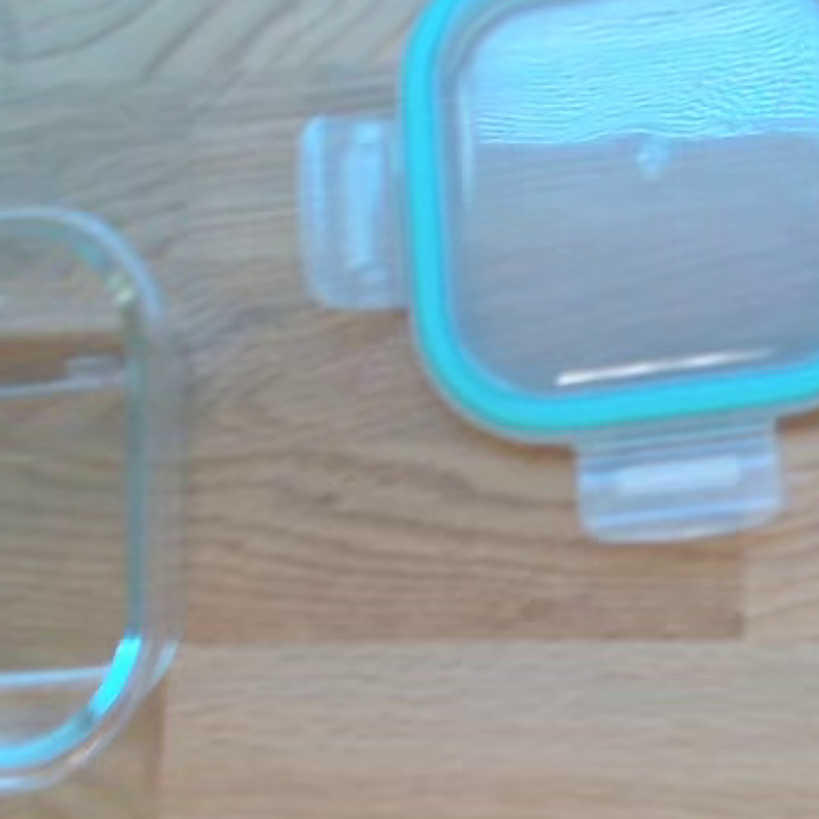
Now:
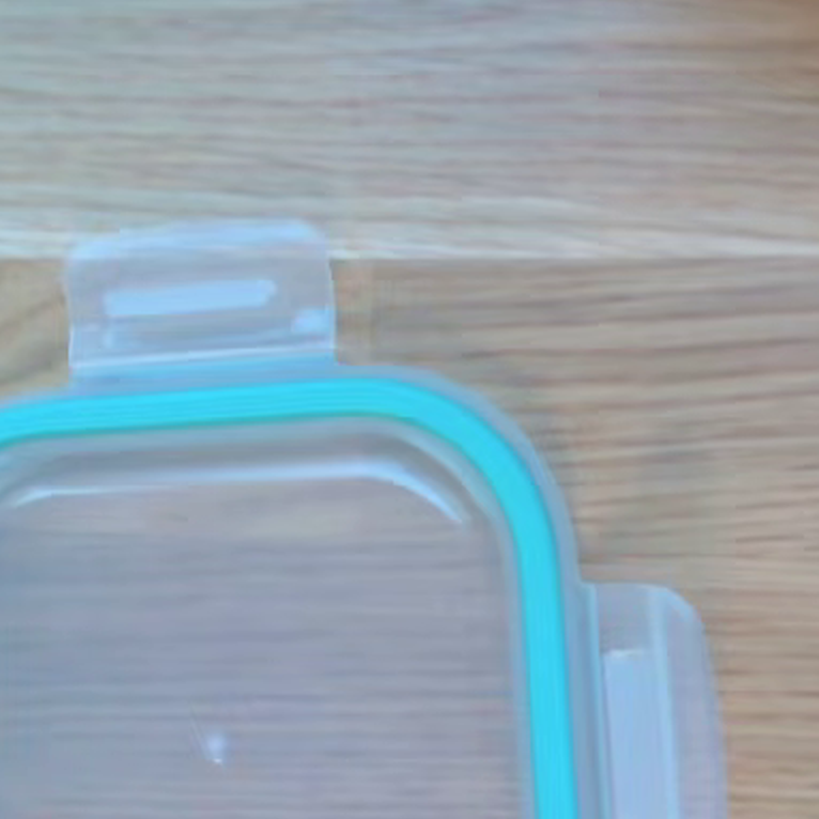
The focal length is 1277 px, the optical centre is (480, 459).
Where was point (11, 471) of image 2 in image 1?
[485, 13]
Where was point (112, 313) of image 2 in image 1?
out of view
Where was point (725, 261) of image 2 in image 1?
out of view
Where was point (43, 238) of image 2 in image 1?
out of view
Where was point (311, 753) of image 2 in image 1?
[712, 175]
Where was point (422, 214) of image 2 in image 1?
out of view
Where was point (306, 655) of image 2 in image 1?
[705, 112]
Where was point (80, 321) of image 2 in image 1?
out of view
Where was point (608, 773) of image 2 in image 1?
out of view
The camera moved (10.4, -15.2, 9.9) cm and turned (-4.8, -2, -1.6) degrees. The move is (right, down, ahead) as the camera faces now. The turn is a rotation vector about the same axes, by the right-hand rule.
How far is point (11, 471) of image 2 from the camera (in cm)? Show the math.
Same point in image 1: (485, 13)
Lens distortion: small
Corrected for the turn = (485, 13) rotated by (4.8, 2, 1.6) degrees = (545, -110)
Parallax in y = -110 - 471 = -581 px
Pixels from centre = -110 - 459 = -569 px
Depth = (focal length * move down - pixels from centre * move ahead) / parallax = (1277 * (-15.2) - (-569) * 9.9) / (-581) = (-19410.4 - (-5633.1)) / (-581) = -13777.3 / (-581) = 23.7 cm
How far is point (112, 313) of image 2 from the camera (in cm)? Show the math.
Same point in image 1: out of view, so can't triangulate
Estimated depth ≈ 23.9 cm
